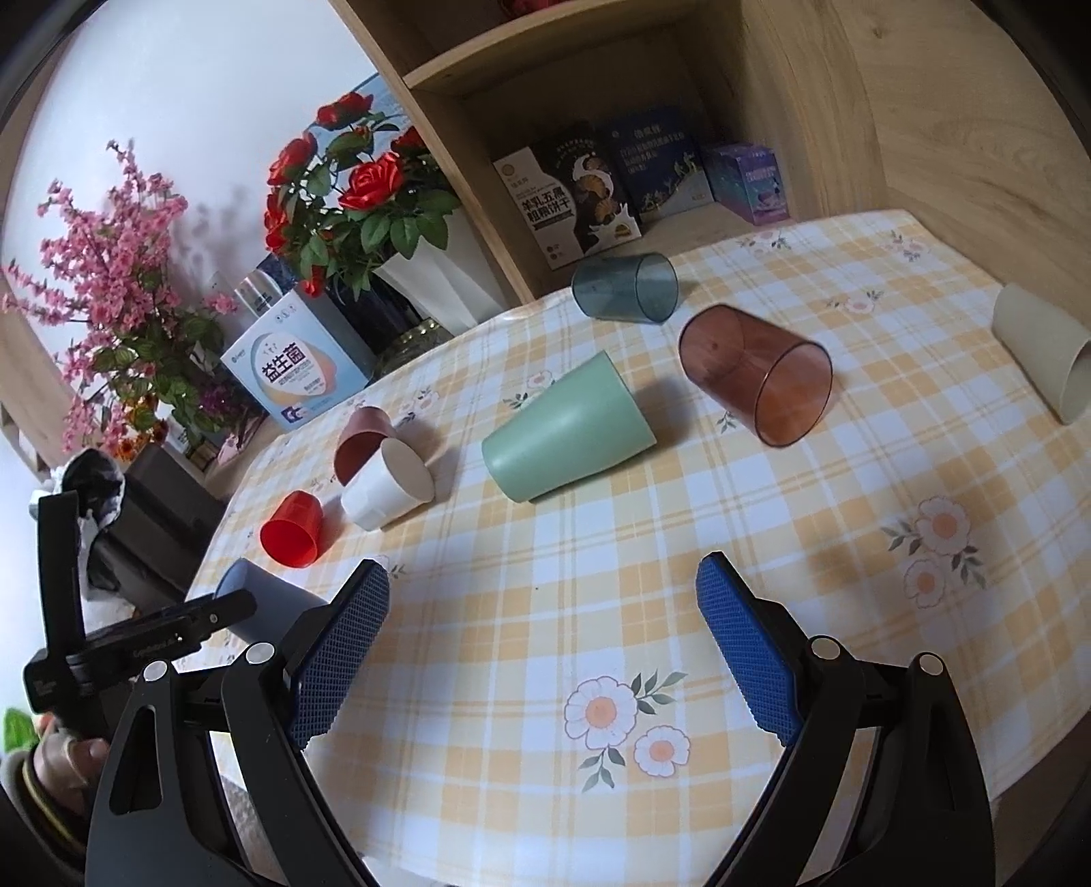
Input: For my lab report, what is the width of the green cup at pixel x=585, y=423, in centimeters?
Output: That'd be about 6.1 cm.
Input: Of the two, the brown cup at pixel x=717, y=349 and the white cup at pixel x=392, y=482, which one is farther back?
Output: The white cup, it's more distant.
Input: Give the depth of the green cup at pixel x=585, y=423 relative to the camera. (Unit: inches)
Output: 10.2 in, roughly.
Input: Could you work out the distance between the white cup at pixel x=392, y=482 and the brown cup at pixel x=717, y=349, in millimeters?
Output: Somewhere around 260 mm.
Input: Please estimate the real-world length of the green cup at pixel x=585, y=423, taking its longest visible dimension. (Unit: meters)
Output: I'd guess 0.105 m.
